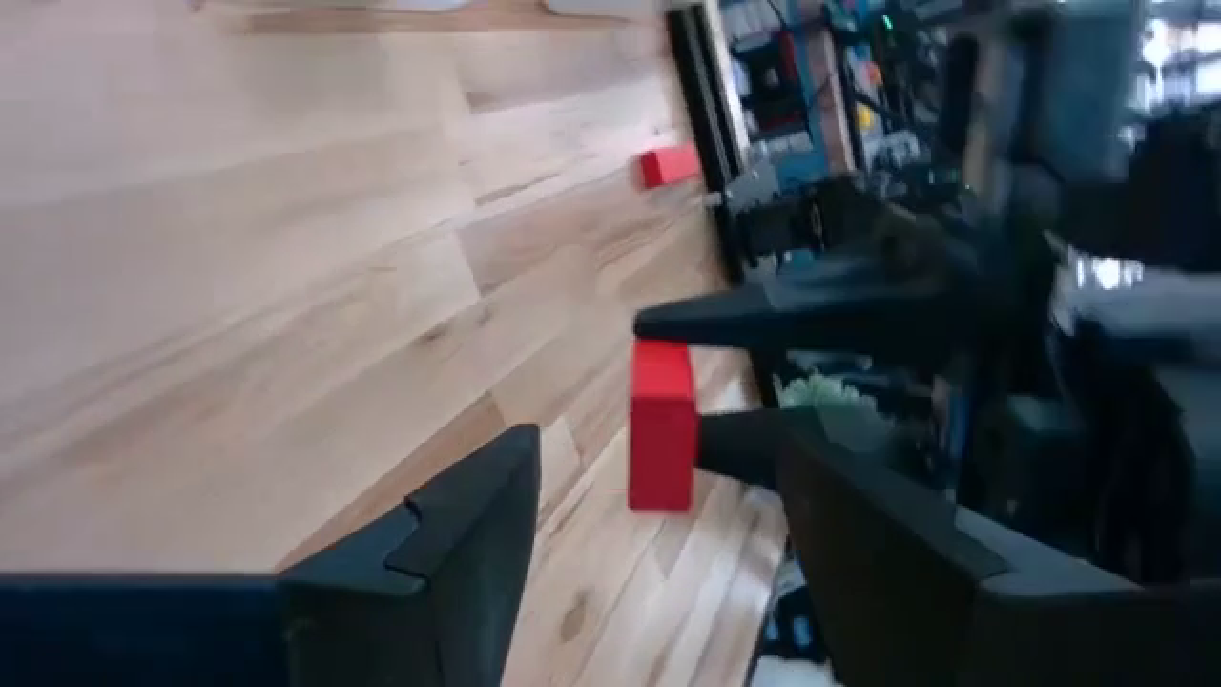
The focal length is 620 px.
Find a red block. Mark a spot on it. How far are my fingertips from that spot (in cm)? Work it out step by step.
Where the fingertips would meet: pixel (672, 457), depth ≈ 11.0 cm
Red block: pixel (662, 422), depth ≈ 15.2 cm
Ahead = object depth - fingertip depth = 15.2 - 11.0 = 4.2 cm
Right of the fingertips ≈ 0.2 cm
Down from the fingertips ≈ -0.1 cm
Distance = √(ahead² + right² + down²) = √(4.2² + 0.2² + (-0.1)²) = 4.2 cm
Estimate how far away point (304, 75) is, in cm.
24.8
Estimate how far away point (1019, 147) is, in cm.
15.7
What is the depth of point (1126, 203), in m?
0.144
